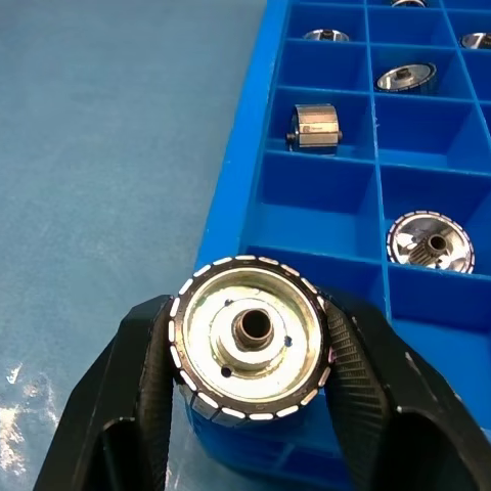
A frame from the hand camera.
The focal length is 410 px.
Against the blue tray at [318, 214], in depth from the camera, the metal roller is closer.
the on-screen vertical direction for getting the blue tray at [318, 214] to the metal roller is down
